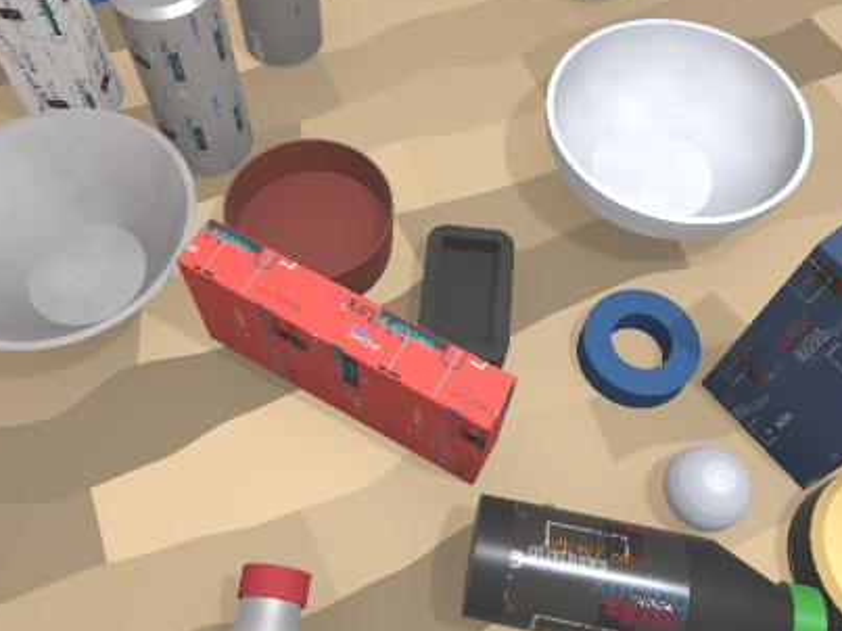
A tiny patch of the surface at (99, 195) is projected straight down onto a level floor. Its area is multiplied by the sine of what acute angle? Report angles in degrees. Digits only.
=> 33
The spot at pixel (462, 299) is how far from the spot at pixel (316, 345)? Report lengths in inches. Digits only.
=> 4.5
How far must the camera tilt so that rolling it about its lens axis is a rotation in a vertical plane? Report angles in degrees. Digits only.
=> 64
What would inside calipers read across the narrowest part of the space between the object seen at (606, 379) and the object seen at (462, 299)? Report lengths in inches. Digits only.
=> 1.5
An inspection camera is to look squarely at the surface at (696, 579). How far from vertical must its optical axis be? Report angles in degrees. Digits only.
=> 6
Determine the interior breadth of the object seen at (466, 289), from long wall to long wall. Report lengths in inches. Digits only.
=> 1.3
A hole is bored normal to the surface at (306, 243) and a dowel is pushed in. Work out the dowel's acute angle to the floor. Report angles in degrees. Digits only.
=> 90
